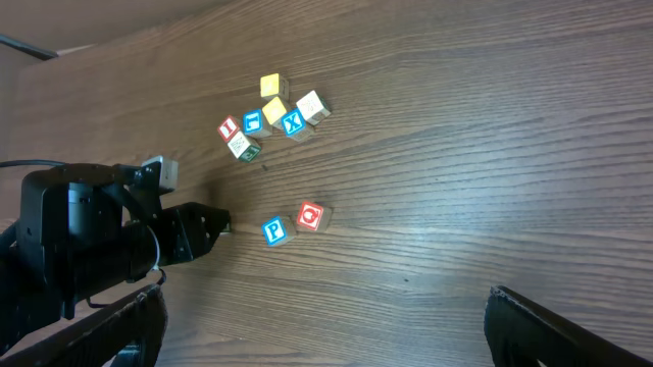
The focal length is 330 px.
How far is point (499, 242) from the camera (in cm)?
34.9
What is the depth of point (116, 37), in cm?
69.5
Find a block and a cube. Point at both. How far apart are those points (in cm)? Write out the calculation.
Block: pixel (311, 105), depth ~ 43.1 cm
Cube: pixel (313, 217), depth ~ 40.8 cm
Gap in the image plane ~ 14.3 cm
Depth gap = 43.1 - 40.8 = 2.3 cm
Straight-line distance = sqrt(gap in the image plane**2 + depth gap**2) = sqrt(14.3**2 + 2.3**2) = 14.5 cm
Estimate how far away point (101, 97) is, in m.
0.672
